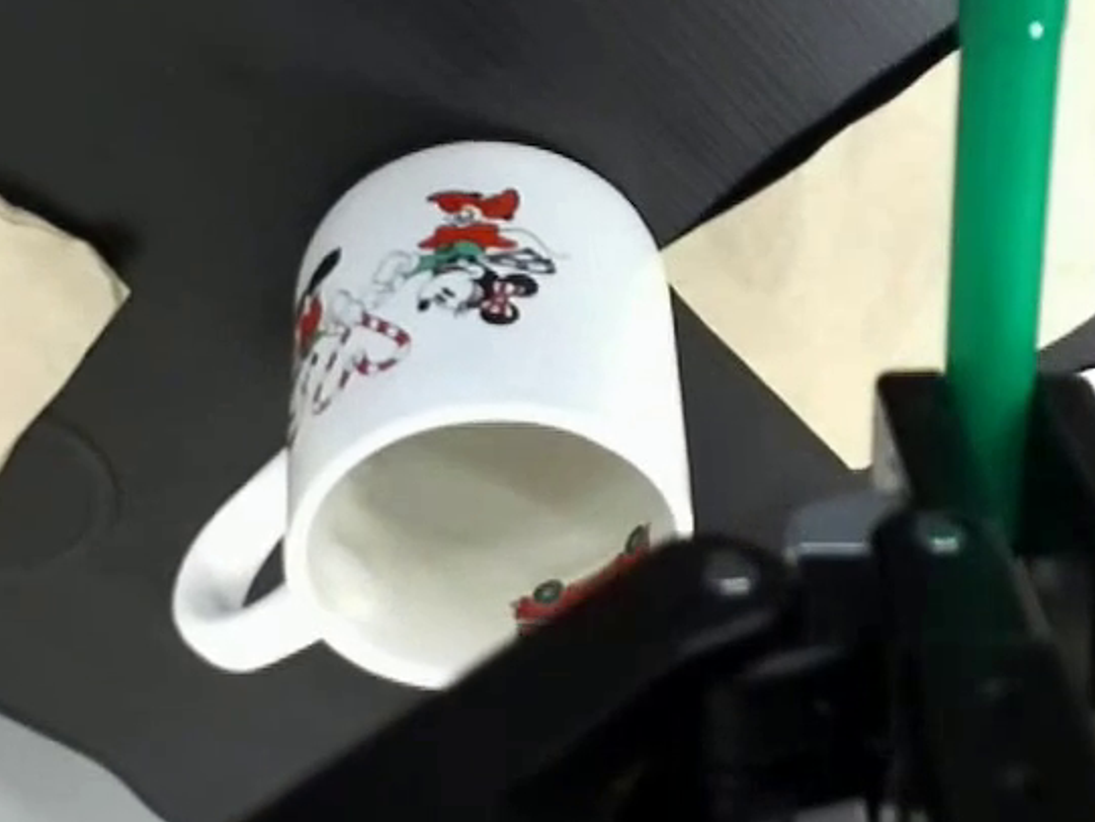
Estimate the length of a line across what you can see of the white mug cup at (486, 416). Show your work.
Real span: about 13.3 cm
Edge pixels: (384, 679), (584, 168)
Span in the image = sqrt((584 - 384)^2 + (679 - 168)^2) = 549 px
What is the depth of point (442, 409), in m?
0.30
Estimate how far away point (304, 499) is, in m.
0.32
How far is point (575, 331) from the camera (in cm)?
32.8
